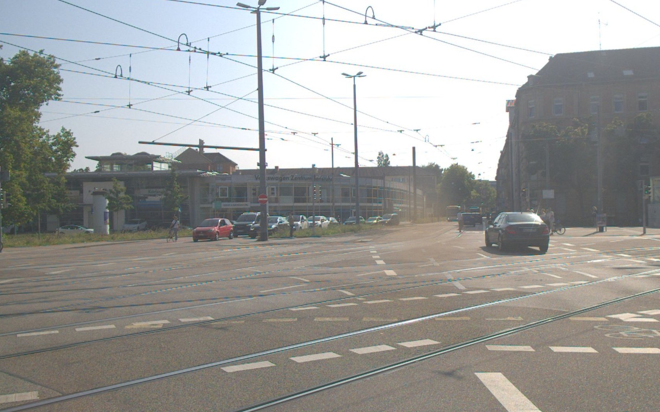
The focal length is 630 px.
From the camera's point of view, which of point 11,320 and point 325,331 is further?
point 11,320

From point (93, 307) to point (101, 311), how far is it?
1.76 feet

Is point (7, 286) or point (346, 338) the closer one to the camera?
point (346, 338)

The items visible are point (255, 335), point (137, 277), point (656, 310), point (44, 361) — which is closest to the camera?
point (44, 361)

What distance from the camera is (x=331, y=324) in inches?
337

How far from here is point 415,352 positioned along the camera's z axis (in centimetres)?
666

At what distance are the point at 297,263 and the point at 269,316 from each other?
423 inches

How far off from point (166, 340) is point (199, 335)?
433 millimetres

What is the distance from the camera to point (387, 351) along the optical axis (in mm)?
6793

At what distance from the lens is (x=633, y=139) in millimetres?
64087

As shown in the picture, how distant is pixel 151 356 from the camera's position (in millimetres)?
6823

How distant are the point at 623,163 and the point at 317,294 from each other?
5932 cm

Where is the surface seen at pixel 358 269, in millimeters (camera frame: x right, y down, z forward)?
(778, 1646, 17051)

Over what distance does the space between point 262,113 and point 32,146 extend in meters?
30.1

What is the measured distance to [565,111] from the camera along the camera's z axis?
7222cm

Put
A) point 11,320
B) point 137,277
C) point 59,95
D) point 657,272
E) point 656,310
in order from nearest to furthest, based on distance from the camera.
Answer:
1. point 656,310
2. point 11,320
3. point 657,272
4. point 137,277
5. point 59,95

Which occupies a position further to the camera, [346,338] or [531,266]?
[531,266]

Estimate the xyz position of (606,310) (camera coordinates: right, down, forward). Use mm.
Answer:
(4130, 1482, 9260)

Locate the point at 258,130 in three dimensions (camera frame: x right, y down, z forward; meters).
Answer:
(-4.31, -4.35, 38.16)

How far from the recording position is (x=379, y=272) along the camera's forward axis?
53.1ft

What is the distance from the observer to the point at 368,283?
13.7 m

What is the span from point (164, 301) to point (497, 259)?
11.6m

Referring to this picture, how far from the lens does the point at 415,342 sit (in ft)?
23.5
